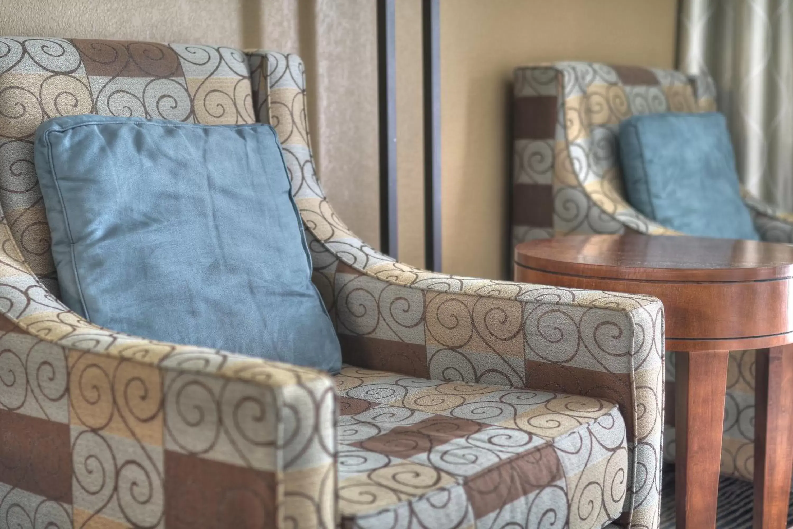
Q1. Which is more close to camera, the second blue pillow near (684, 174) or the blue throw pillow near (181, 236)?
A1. The blue throw pillow, it seems.

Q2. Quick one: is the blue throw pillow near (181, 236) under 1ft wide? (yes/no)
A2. no

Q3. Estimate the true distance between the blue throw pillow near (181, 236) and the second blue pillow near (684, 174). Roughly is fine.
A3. Straight line: 5ft.

